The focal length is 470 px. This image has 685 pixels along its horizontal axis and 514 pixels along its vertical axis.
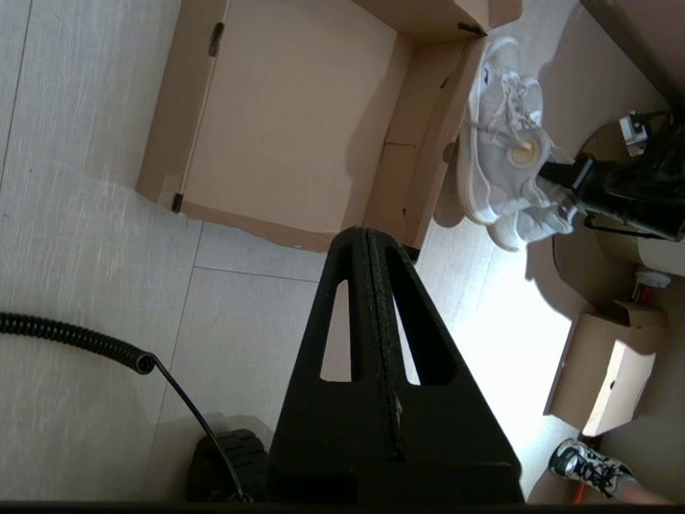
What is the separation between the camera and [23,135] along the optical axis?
1.328 ft

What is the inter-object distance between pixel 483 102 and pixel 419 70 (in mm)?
96

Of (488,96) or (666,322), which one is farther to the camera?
(666,322)

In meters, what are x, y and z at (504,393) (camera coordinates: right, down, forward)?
(0.366, 0.311, 1.065)

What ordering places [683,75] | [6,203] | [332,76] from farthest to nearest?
[683,75], [332,76], [6,203]

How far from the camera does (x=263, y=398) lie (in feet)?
2.119

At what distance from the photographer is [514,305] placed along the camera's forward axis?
0.993 meters

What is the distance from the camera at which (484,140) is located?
25.02 inches

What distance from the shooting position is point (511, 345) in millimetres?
1029

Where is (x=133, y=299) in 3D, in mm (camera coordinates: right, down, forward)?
(-230, 47, 500)

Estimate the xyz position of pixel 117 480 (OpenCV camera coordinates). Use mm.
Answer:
(-270, 268, 539)

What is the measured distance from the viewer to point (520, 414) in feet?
3.738

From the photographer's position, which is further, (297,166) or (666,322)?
(666,322)

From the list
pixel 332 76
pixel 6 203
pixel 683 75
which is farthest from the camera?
pixel 683 75

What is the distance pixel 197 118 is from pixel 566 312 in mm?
1044

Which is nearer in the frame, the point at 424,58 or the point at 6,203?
the point at 6,203

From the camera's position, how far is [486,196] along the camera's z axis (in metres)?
0.646

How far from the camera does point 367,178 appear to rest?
25.78 inches

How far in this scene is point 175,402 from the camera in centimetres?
56.2

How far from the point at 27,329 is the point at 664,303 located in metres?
1.461

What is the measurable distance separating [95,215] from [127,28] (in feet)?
0.598

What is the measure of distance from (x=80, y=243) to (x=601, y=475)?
4.689 ft

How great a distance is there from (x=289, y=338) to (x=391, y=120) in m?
0.335
